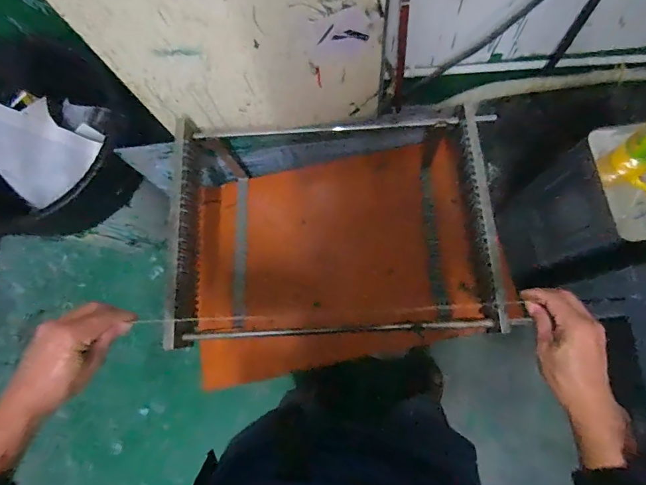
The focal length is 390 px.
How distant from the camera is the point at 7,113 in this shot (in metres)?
1.107

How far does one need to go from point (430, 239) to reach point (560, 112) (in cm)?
89.6

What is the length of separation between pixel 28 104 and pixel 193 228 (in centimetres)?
76.9

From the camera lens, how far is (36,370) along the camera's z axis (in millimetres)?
422

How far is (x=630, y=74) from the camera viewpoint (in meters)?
1.243

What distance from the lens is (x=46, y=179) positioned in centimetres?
122.2

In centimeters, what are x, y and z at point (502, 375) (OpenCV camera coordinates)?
(58.7, 43.2, 125.9)

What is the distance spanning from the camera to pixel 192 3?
529 millimetres

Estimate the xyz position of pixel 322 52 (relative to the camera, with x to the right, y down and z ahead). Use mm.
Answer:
(0, -318, 643)

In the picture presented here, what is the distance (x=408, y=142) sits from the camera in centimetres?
96.1

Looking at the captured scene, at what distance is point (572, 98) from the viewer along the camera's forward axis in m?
1.334

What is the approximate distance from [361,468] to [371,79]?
0.670 meters

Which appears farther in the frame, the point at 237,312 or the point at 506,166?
the point at 506,166

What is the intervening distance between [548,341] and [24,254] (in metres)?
1.686

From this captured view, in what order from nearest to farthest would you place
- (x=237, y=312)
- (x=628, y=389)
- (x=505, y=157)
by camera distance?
(x=628, y=389)
(x=237, y=312)
(x=505, y=157)

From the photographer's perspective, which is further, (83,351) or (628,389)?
(628,389)

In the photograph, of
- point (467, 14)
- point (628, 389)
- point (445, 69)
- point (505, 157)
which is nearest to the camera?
point (628, 389)

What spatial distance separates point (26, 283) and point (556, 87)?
6.747ft

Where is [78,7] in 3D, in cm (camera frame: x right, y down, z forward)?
(-32.4, -31.4, 53.6)

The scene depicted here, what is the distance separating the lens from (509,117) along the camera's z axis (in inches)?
55.54

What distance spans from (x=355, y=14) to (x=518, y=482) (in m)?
1.278

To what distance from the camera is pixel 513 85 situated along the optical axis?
4.311ft

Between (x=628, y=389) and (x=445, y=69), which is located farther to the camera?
(x=445, y=69)
